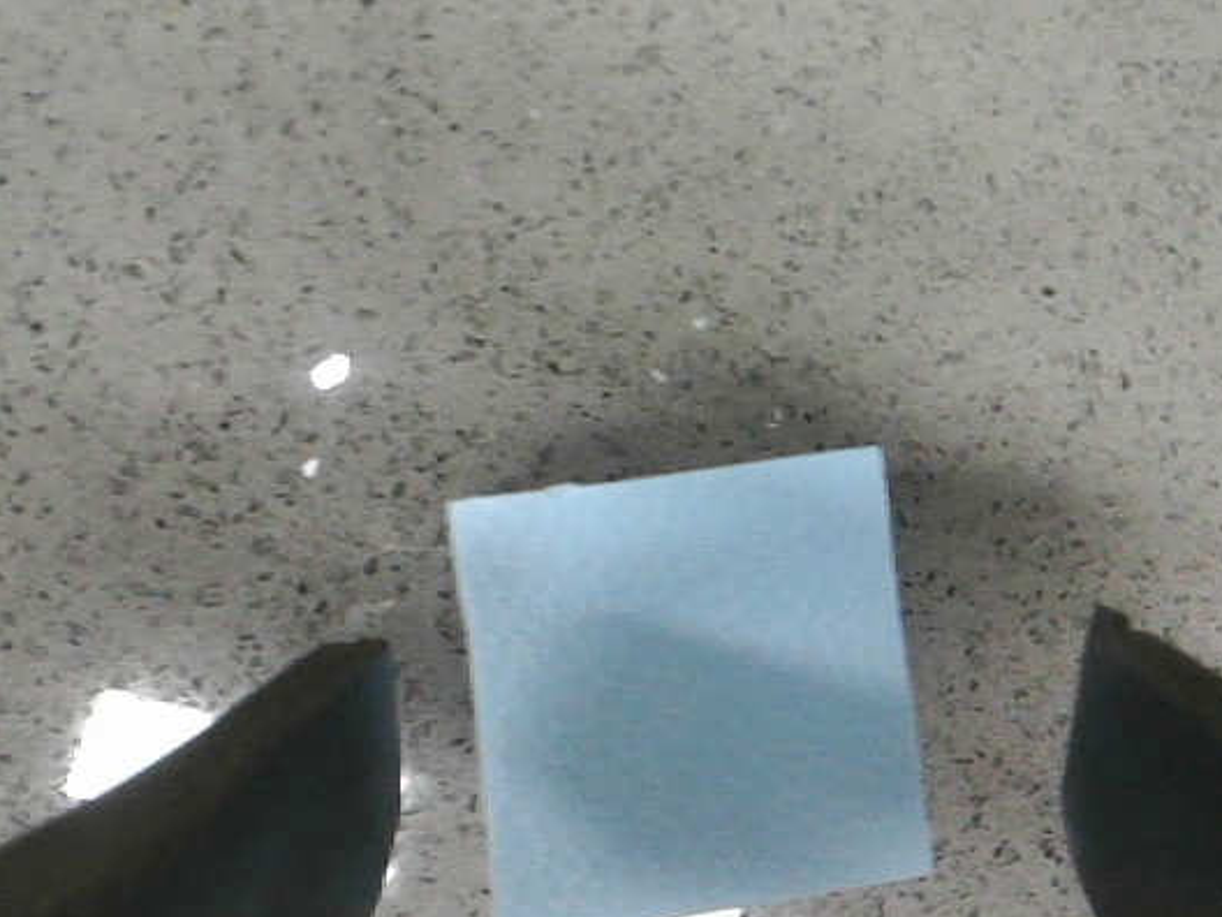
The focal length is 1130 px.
- Can I get the width of the pale blue block at [690, 672]? Roughly is fine.
- 2 in
- how far away is the pale blue block at [690, 672] from the camera in this shot
Roughly is fine.
- 6 in
